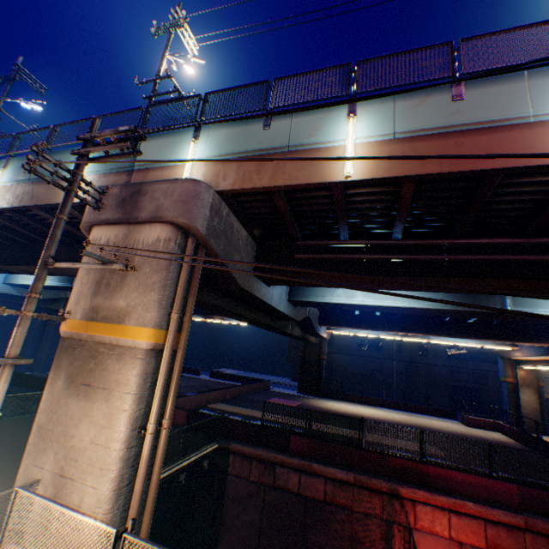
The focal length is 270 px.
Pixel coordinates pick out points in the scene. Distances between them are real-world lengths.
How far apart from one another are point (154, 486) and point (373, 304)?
11813 mm

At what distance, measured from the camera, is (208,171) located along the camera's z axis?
860 centimetres

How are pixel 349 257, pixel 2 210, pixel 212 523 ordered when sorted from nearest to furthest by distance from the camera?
pixel 349 257
pixel 2 210
pixel 212 523

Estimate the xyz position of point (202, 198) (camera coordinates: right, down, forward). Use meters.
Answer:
(-2.00, -2.12, 7.67)

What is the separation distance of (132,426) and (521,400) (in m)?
36.4

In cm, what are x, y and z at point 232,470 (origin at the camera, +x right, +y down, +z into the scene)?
(-207, 976, 1367)

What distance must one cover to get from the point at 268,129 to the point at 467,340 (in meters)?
28.5

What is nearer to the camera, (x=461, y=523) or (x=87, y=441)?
(x=87, y=441)

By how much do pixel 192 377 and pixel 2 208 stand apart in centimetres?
2966

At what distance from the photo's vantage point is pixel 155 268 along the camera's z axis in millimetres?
7172

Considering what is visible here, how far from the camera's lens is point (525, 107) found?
618 cm

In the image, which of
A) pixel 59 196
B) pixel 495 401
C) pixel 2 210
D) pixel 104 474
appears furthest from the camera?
pixel 495 401

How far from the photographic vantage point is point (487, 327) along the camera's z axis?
2197 centimetres

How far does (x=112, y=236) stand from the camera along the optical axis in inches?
314

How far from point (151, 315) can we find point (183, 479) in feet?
28.6

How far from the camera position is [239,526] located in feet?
42.4

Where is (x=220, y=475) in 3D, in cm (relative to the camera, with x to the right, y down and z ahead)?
(-270, 1012, 1381)

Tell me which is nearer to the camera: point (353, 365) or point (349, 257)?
point (349, 257)

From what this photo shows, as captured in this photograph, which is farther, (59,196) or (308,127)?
(59,196)

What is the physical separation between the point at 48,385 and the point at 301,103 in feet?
34.2

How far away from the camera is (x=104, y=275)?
762 cm

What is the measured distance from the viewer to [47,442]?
6.67 meters

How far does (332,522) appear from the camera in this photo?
11883 mm
